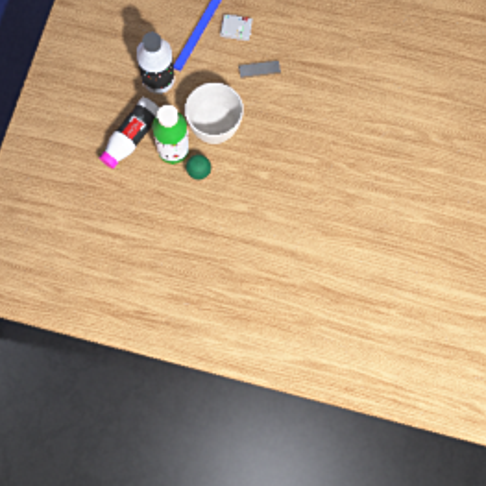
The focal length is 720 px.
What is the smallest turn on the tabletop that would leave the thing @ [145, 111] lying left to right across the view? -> 56 degrees
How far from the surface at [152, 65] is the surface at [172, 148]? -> 14.0 cm
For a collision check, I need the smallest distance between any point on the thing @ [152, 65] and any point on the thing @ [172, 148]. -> 8.0 cm
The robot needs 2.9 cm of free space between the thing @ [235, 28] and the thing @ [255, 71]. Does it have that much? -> yes
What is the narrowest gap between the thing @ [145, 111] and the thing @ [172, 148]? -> 2.1 cm
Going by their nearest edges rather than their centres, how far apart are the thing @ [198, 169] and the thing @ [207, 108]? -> 2.4 cm
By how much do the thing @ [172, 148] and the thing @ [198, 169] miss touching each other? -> 1.2 cm
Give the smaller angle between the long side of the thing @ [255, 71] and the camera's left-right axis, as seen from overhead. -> 8 degrees
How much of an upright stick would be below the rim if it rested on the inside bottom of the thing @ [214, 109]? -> 6.0 cm
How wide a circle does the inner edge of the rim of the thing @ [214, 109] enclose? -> 9.0 cm
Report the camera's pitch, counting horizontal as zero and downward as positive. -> 77 degrees
